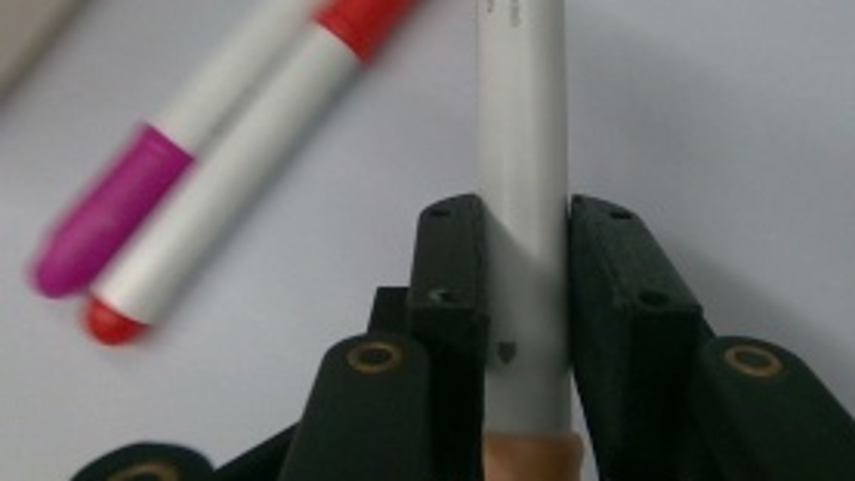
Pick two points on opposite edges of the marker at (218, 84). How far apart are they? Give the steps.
Actual size ≈ 1.4 cm
Endpoints: (202, 70), (241, 105)
Apparent size = √((241 − 202)² + (105 − 70)²) = 52 px
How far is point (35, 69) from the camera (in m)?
0.190
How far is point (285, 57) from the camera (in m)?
0.166
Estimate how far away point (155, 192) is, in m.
0.161
